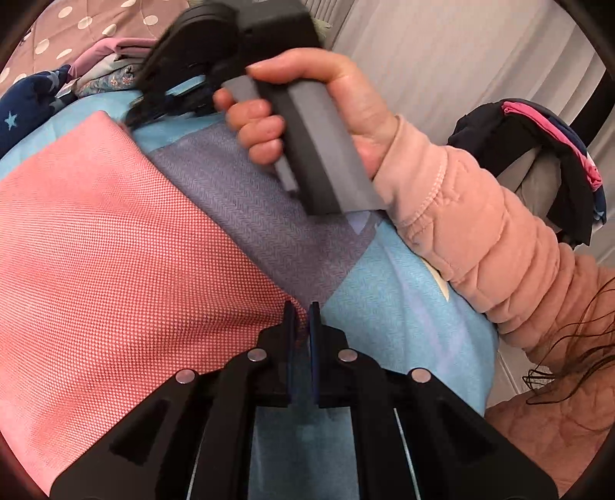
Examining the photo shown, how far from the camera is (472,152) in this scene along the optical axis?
43.9 cm

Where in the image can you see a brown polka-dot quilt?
(77,23)

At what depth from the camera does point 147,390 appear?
0.215 feet

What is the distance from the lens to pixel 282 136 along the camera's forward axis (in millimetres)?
110

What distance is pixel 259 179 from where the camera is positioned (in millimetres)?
157

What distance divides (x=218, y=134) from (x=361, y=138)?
0.123m

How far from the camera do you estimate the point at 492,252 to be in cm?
13.1

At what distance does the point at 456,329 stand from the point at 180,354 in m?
0.177

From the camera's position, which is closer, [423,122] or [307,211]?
[307,211]

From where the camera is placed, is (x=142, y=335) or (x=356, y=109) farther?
(x=356, y=109)

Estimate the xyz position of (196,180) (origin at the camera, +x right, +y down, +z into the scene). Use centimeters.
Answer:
(-7.2, -4.6, 14.1)

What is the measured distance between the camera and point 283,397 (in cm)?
6.1

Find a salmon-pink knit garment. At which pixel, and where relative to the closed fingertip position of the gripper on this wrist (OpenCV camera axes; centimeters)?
(115, 239), offset (-8.7, -4.0, -4.8)

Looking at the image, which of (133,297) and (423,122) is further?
(423,122)

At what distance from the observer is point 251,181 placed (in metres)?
0.154

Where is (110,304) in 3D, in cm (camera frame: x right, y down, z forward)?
(-7.8, 2.2, 7.0)

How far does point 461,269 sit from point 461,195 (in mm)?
54

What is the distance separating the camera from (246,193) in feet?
0.482

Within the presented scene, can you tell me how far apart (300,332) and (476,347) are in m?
0.150
